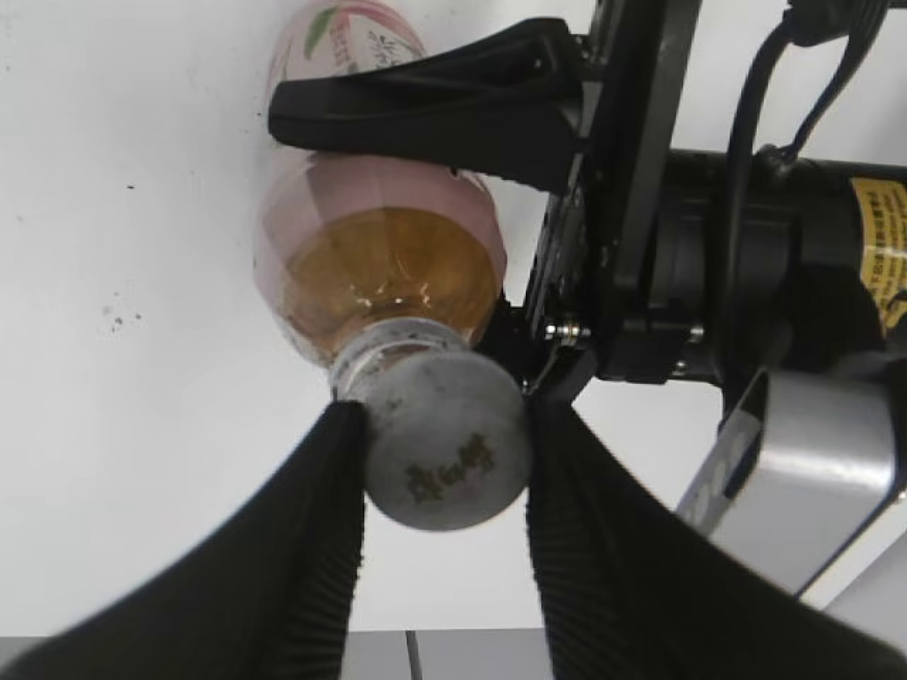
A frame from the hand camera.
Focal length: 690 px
Operator: width check, the white-grey cap seen at column 448, row 441 vs 49 mm: is it wider
True or false?
Robot: false
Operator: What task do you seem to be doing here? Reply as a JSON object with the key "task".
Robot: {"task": "handling a capped drink bottle with grippers, possibly to hold it steady or open it"}
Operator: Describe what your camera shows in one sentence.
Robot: A bottle of amber-brown liquid with a pink label and a pale cap is seen over a white surface, with a black robotic gripper reaching around it from the right and two dark, blurry fingers in the foreground near the cap.
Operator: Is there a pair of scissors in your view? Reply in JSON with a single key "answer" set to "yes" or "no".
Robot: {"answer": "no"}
